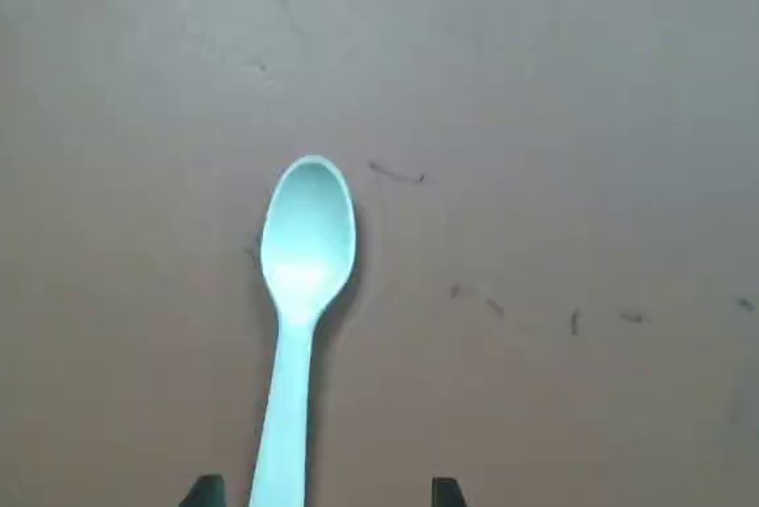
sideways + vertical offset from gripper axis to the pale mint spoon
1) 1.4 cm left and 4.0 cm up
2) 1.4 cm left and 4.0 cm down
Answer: 1)
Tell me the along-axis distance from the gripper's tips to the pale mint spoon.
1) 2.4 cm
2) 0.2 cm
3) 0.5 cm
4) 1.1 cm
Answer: 1)
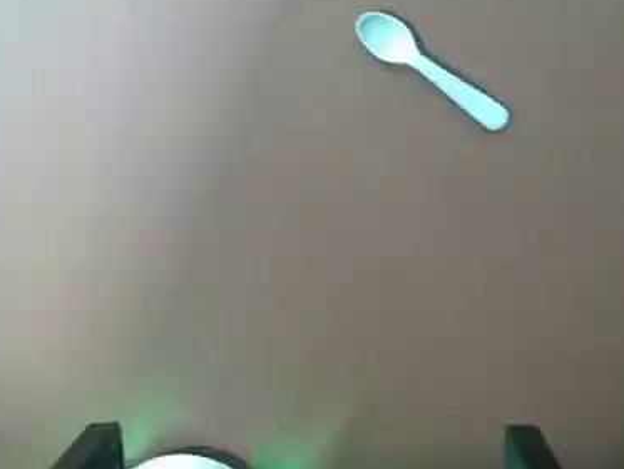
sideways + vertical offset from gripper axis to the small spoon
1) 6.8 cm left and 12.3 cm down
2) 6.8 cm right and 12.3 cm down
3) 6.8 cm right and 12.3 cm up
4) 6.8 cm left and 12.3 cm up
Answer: 3)
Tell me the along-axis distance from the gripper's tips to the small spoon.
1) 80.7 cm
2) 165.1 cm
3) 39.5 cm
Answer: 3)
